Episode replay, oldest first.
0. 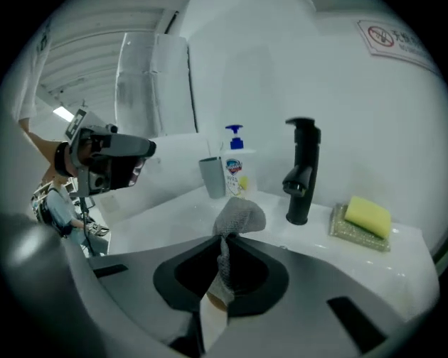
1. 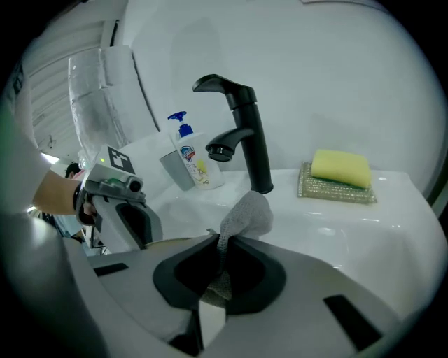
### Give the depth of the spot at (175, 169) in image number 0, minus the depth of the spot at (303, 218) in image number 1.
0.29 metres

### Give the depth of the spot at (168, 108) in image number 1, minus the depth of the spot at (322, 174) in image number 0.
0.15 metres

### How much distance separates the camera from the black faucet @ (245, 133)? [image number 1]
approximately 0.12 metres

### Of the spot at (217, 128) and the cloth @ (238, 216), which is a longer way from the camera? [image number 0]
the spot at (217, 128)

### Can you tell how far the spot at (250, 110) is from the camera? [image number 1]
approximately 0.13 metres

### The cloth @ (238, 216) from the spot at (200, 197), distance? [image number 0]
approximately 0.27 metres

